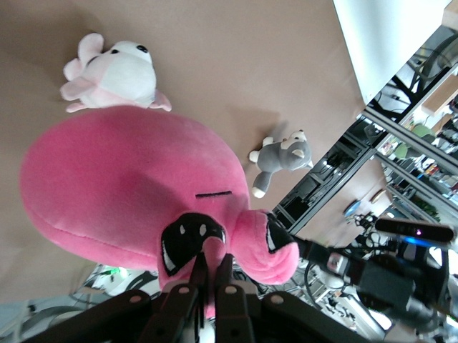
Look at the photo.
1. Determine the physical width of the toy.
11.3 cm.
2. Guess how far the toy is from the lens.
17.5 cm.
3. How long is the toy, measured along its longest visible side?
18.5 cm.
